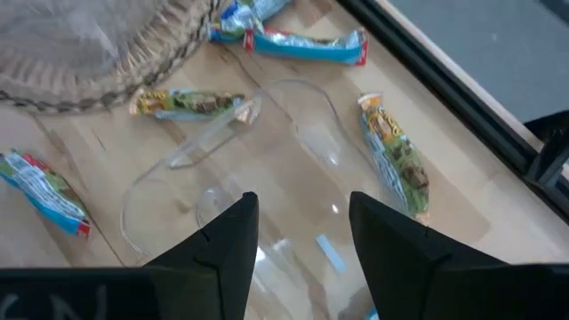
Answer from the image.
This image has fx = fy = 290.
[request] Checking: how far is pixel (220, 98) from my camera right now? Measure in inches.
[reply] 11.6
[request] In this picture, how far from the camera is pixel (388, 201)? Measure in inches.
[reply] 11.3
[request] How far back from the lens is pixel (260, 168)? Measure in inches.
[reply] 11.9
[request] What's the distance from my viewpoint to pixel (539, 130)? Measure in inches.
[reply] 11.1
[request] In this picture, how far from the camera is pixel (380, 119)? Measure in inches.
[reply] 10.9
